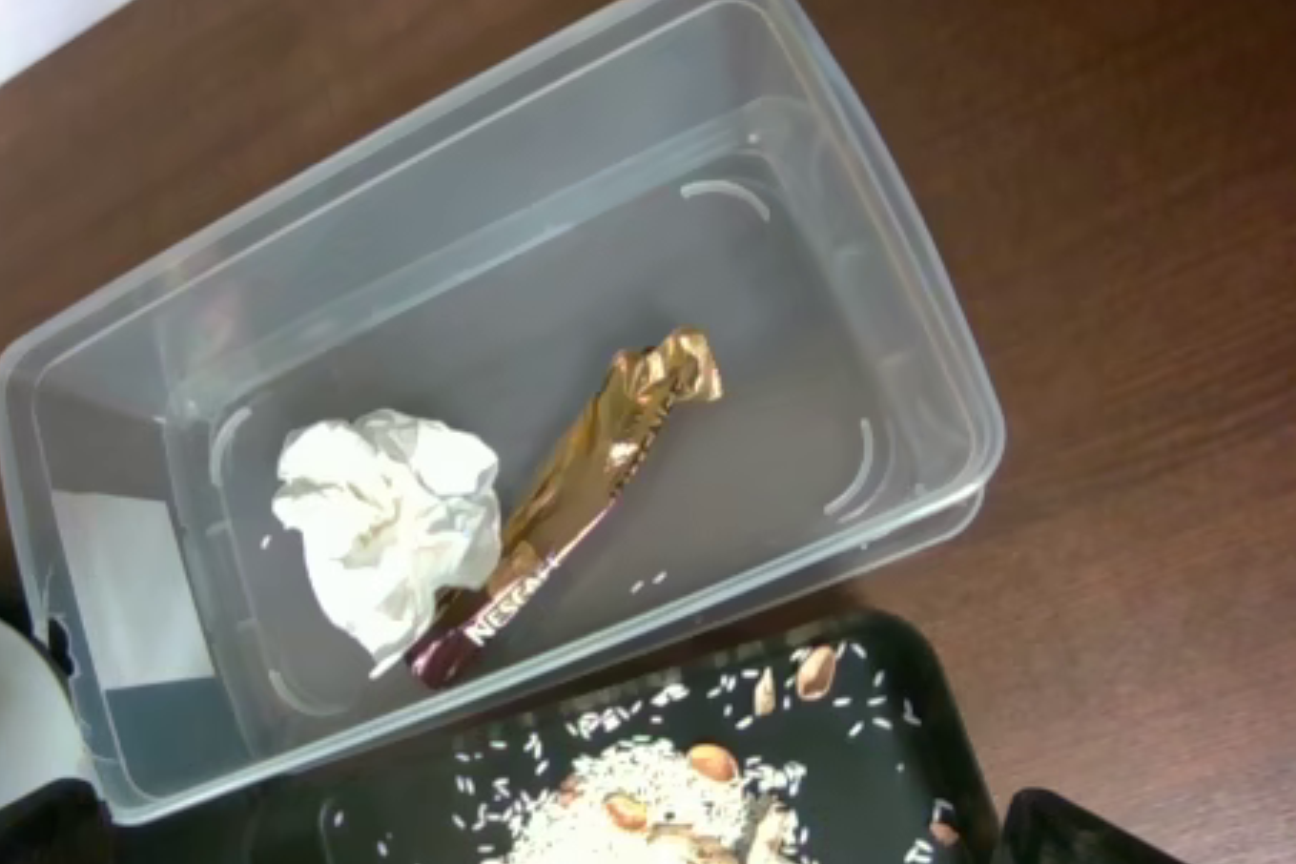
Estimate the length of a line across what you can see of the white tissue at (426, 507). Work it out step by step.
Physical span: about 8.1 cm
Opposite edges: (308, 567), (494, 474)
Span in pixels = sqrt((494 - 308)^2 + (567 - 474)^2) = 208 px
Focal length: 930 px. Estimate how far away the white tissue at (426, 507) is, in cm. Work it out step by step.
Depth = focal length * physical span / span in pixels = 930 * 8.1 / 208 = 36.2 cm
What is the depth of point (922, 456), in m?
0.34
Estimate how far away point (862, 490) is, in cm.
35.1
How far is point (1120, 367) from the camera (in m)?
0.33
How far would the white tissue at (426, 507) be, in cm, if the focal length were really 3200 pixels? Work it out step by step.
Depth = focal length * physical span / span in pixels = 3200 * 8.1 / 208 = 124.6 cm
